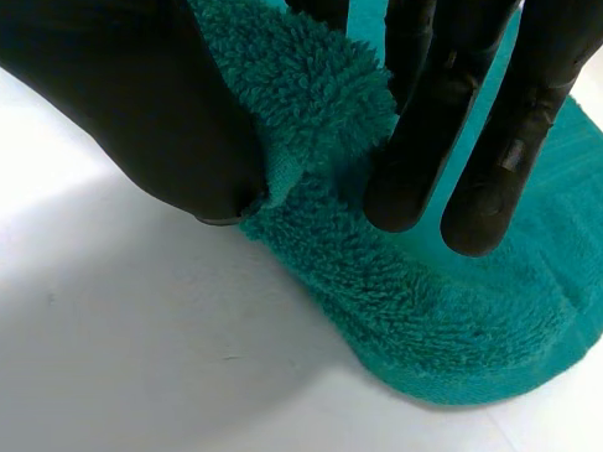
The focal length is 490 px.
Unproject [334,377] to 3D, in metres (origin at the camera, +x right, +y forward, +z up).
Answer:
(0.010, 0.145, -0.046)

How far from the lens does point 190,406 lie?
0.402 feet

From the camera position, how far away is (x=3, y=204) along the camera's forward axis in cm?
13.1

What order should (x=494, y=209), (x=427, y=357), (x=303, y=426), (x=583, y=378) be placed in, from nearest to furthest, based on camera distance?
(x=494, y=209), (x=303, y=426), (x=427, y=357), (x=583, y=378)

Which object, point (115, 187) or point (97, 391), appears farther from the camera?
point (115, 187)

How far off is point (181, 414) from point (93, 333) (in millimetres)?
30

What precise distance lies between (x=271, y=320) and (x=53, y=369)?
0.06m

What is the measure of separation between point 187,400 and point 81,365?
0.03 metres

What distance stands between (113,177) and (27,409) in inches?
2.74

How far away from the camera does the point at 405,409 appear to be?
0.15 m

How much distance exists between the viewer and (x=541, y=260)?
0.22 metres

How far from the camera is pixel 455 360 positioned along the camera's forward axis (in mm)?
162

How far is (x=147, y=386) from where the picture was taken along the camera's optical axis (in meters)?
0.12

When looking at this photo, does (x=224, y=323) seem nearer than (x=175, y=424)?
No

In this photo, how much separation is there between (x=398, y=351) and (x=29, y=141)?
12.8cm

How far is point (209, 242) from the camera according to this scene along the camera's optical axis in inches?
6.03

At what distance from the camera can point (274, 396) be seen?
0.438ft

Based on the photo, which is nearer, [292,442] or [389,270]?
[292,442]

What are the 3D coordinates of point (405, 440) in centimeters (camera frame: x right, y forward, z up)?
(3.2, 14.4, -6.5)

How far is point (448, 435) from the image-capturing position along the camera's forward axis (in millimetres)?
152

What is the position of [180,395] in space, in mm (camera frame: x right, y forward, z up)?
(-31, 123, -43)

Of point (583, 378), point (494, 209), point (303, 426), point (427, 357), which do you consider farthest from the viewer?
point (583, 378)

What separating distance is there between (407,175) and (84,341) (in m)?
0.09
